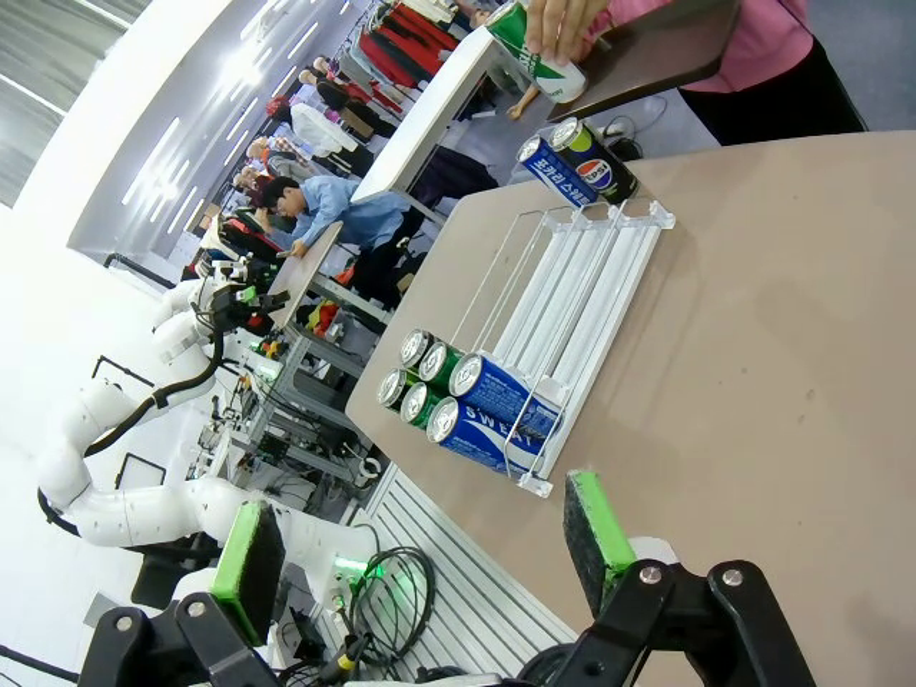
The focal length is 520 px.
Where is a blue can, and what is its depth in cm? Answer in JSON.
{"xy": [478, 379], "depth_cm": 53.1}
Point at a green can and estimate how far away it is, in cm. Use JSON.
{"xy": [437, 365], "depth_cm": 61.3}
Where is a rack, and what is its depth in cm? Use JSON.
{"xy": [564, 294], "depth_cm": 71.4}
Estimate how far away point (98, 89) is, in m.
3.091
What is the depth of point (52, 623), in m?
2.560
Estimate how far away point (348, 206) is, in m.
2.697
